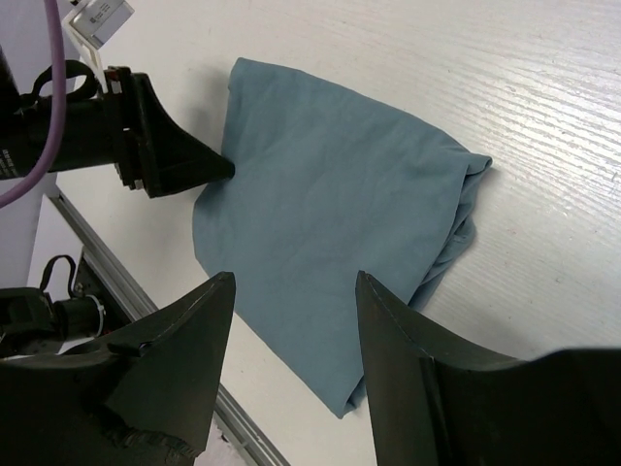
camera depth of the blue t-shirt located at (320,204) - 12.6 inches.
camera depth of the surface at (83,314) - 21.3 inches.
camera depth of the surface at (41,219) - 29.0 inches.
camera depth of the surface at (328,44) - 13.1 inches.
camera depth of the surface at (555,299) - 9.3 inches.
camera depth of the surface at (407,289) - 10.8 inches.
